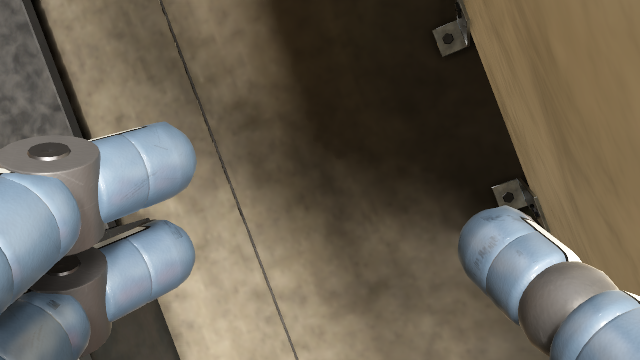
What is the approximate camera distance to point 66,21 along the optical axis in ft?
4.697

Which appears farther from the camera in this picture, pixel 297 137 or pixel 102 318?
pixel 297 137

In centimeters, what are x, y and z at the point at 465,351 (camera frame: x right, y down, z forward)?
(31.6, 37.2, 126.6)

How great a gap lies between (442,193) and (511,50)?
753mm

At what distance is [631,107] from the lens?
212 millimetres

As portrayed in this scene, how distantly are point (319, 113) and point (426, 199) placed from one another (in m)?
0.301

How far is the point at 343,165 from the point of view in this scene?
4.244 ft

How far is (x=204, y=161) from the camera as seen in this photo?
1376 millimetres

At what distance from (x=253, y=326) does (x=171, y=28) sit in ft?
2.393

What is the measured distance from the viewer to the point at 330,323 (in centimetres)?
133.7

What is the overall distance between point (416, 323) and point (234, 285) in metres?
0.434

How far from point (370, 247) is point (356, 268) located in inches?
2.31

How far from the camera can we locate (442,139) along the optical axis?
1.235 m

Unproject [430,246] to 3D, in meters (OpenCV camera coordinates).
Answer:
(0.239, 0.144, 1.263)

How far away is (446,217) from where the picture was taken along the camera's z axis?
124.9 cm

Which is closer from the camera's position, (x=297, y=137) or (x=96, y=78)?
(x=297, y=137)

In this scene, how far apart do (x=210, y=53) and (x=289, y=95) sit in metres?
0.214

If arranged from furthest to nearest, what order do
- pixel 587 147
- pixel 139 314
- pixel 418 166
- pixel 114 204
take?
pixel 139 314 > pixel 418 166 > pixel 587 147 > pixel 114 204

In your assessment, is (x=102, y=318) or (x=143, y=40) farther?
(x=143, y=40)

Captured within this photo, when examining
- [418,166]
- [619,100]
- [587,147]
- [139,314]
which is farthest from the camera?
[139,314]

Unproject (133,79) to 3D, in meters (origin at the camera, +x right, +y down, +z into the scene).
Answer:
(-0.448, -0.242, 1.401)

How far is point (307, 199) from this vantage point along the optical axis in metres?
1.322

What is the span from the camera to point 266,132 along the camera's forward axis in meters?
1.331
